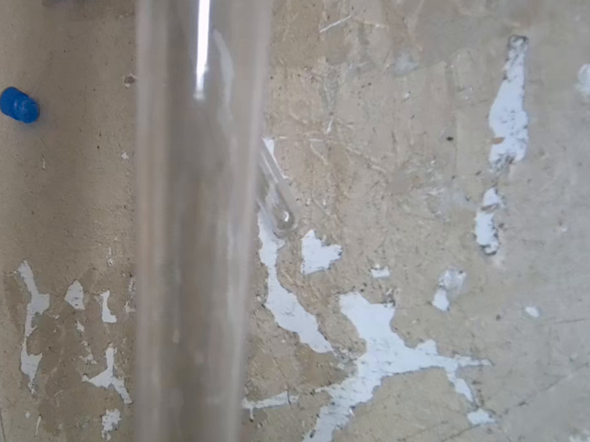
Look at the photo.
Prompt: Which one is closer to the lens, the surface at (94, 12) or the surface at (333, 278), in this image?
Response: The surface at (333, 278).

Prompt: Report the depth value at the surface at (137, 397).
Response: 18.5 centimetres.

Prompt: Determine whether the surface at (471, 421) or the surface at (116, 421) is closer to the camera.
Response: The surface at (471, 421).

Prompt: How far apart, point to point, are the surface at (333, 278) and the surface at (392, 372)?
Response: 3.8 centimetres.

